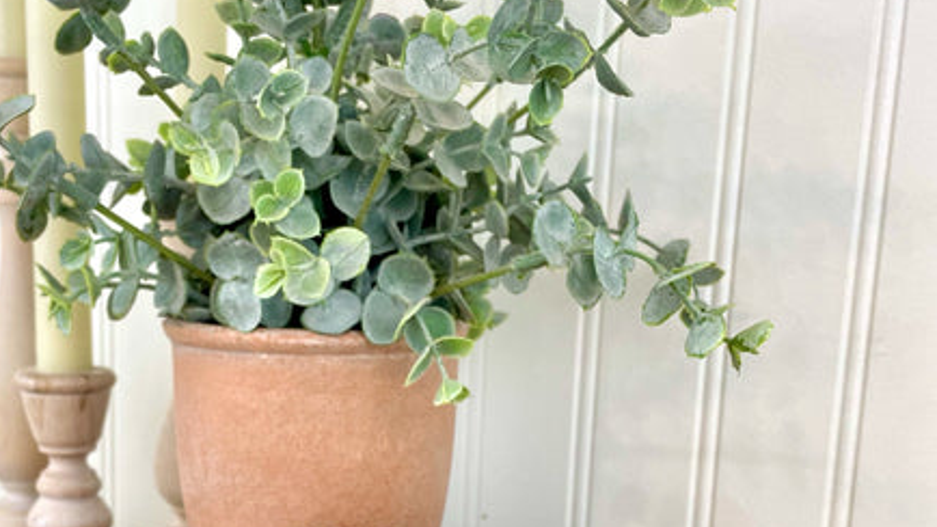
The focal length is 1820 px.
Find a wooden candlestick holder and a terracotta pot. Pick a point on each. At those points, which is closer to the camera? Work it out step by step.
Wooden candlestick holder: at (68, 476), depth ~ 71.7 cm
Terracotta pot: at (303, 441), depth ~ 57.5 cm
Comparison: 57.5 < 71.7
Answer: terracotta pot
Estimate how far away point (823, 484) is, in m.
0.663
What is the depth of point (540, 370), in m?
0.720
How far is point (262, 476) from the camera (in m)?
0.582
